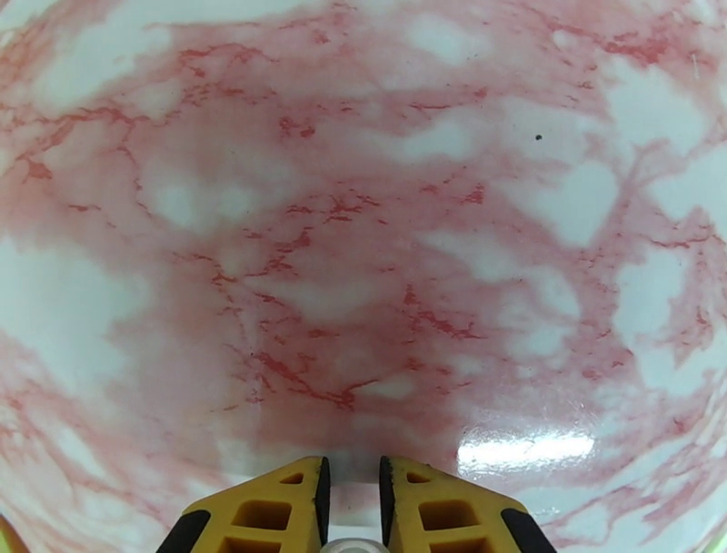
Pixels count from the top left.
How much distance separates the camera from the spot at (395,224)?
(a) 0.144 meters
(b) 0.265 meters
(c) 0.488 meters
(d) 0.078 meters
d
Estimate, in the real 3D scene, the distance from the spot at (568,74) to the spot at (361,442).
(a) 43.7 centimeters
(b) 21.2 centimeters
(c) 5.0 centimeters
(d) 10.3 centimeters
d
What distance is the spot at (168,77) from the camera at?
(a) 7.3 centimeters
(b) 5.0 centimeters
a
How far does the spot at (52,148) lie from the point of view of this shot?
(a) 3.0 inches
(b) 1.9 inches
a
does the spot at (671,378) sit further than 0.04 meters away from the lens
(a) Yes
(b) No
a
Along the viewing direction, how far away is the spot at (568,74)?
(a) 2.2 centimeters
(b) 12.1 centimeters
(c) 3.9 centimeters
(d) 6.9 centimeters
d
